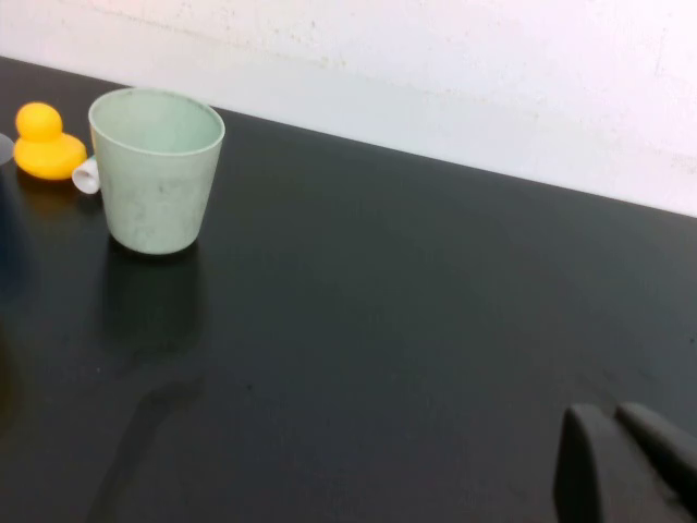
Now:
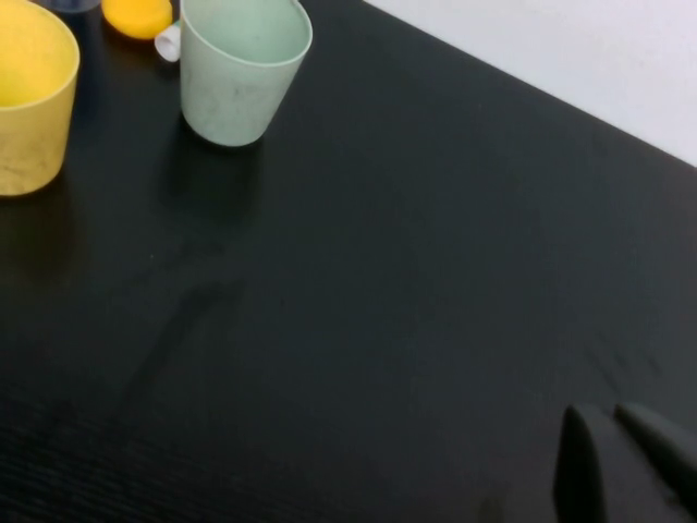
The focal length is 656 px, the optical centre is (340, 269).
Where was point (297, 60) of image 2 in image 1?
[216, 146]
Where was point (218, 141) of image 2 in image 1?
[152, 250]
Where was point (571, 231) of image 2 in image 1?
[522, 272]
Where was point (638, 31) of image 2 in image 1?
[524, 87]
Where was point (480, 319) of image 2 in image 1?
[461, 366]
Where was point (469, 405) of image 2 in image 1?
[477, 452]
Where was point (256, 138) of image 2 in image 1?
[190, 242]
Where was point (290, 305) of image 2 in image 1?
[259, 389]
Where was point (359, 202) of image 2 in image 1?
[309, 281]
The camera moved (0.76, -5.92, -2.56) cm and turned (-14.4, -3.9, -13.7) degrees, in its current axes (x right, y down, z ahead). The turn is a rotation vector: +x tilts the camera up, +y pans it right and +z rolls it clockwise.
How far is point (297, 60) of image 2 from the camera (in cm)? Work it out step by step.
In image 1: (216, 146)
Lens distortion: small
Without the rotation = (216, 146) rotated by (14.4, 3.9, 13.7) degrees = (308, -57)
Disparity in y = -57 − 60 = -117 px
Pixels from centre = -57 − 269 = -326 px
Depth = (focal length × move down − pixels from centre × move ahead) / disparity = (656 × (-5.92) − (-326) × (-2.56)) / (-117) = (-3883.52 − 834.56) / (-117) = -4718.08 / (-117) = 40.3 cm
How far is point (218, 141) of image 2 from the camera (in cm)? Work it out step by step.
In image 1: (152, 250)
Lens distortion: small
Without the rotation = (152, 250) rotated by (14.4, 3.9, 13.7) degrees = (222, 42)
Disparity in y = 42 − 141 = -99 px
Pixels from centre = 42 − 269 = -227 px
Depth = (focal length × move down − pixels from centre × move ahead) / disparity = (656 × (-5.92) − (-227) × (-2.56)) / (-99) = (-3883.52 − 581.12) / (-99) = -4464.64 / (-99) = 45.1 cm
